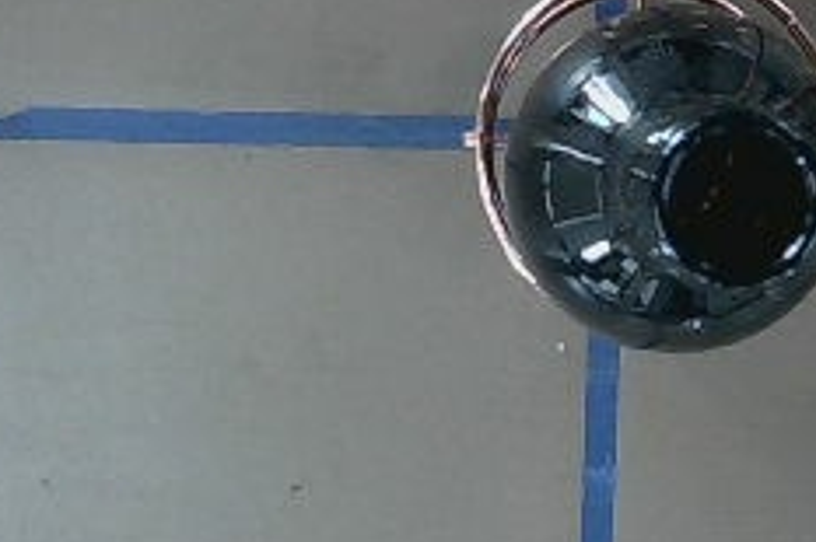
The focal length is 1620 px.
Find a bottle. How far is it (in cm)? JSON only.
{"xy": [677, 166], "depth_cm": 23.1}
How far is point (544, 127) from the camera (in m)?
0.325
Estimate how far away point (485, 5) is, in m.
0.480
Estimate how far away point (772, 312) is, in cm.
31.9
